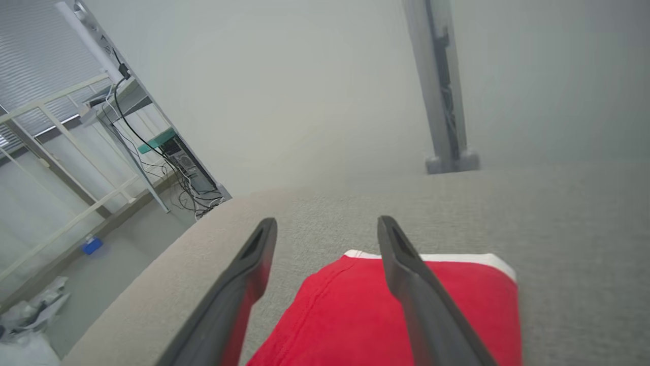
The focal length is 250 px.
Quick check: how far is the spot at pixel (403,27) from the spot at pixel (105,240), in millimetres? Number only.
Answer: 2199
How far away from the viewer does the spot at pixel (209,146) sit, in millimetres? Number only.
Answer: 988
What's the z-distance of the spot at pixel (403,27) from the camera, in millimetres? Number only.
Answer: 469
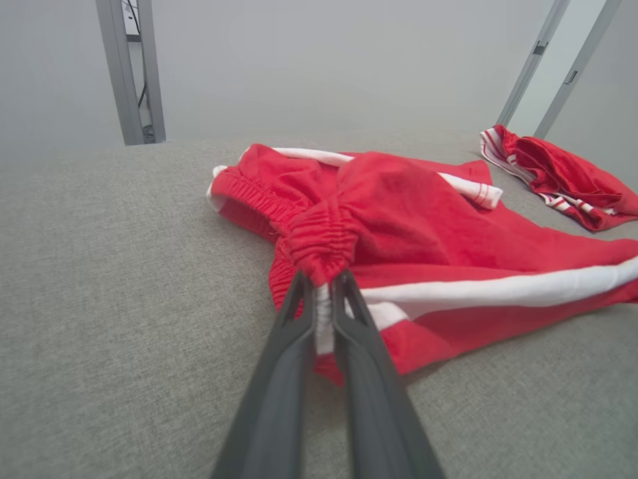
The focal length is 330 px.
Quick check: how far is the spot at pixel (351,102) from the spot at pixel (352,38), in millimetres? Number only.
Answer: 130
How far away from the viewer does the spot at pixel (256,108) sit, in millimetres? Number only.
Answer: 669
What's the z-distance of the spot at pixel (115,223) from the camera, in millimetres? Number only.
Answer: 214
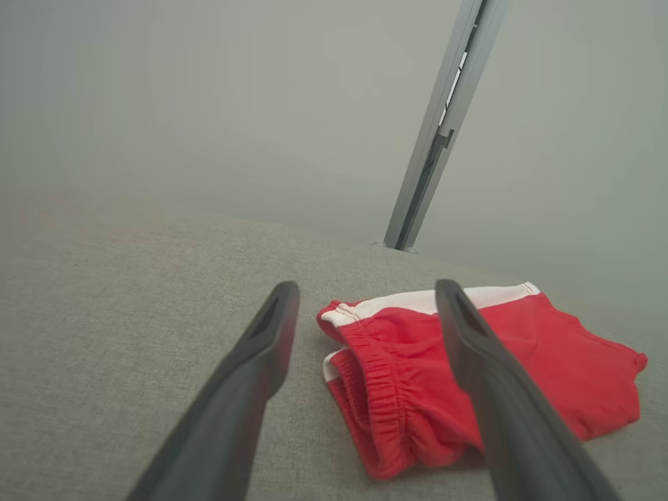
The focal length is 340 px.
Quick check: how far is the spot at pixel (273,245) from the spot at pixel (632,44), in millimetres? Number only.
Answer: 709
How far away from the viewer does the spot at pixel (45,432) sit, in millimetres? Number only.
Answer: 177
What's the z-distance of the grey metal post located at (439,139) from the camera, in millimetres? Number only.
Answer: 663
